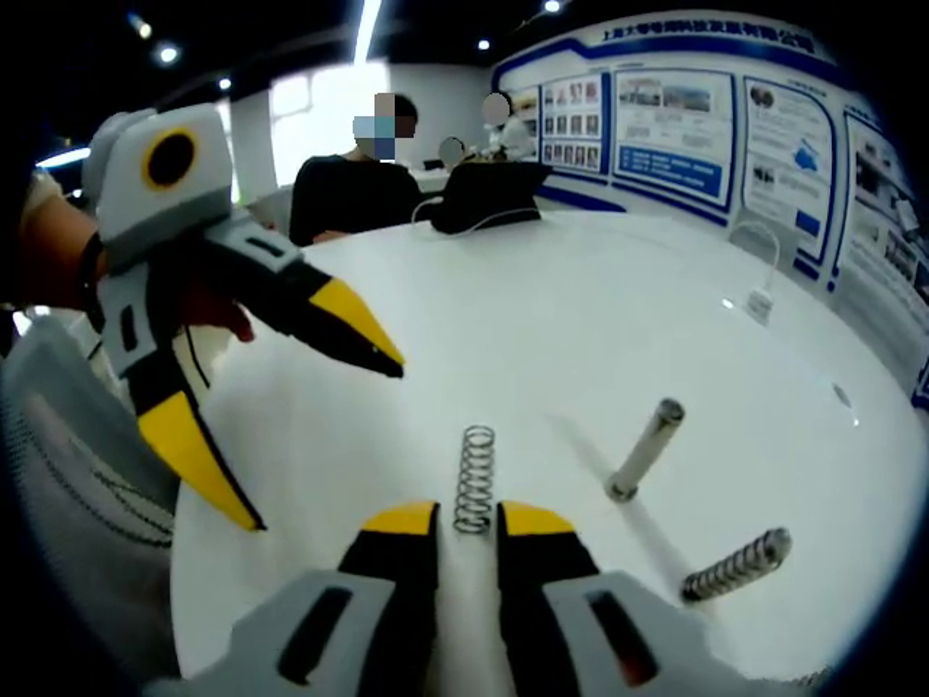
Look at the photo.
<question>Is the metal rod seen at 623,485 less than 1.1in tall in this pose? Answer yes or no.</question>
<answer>no</answer>
